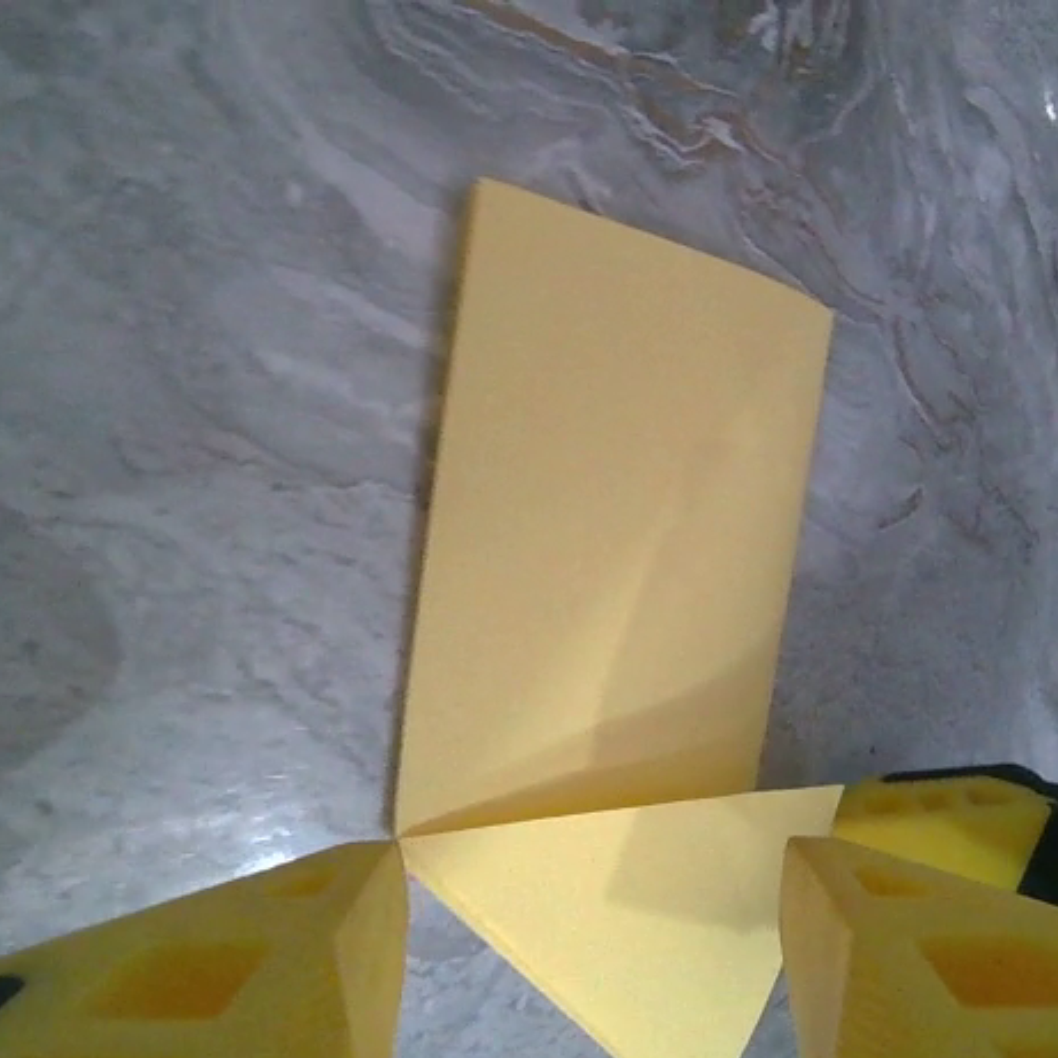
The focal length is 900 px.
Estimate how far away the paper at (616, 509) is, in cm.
15.6
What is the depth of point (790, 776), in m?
0.218
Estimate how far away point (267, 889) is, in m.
0.079
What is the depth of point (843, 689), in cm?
22.9
